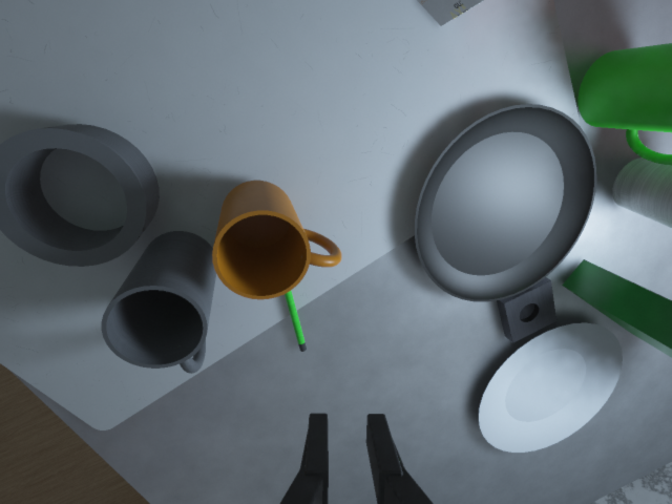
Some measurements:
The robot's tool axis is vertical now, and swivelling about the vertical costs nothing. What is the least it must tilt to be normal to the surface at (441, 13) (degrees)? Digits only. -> 78
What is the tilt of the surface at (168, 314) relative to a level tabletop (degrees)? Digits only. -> 90
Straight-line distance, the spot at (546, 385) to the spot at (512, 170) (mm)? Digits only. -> 347
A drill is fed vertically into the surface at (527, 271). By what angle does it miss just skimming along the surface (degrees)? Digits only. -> 60
